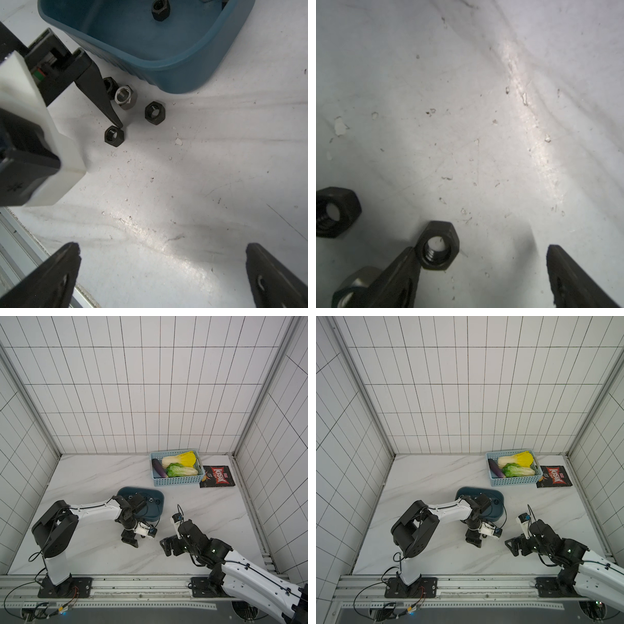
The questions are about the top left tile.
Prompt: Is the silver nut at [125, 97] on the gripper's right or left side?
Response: Left

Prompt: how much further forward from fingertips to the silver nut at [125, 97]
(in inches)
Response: 6.2 in

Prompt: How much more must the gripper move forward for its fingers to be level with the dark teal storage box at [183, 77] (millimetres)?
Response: 107 mm

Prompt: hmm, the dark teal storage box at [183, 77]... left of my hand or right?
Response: Right

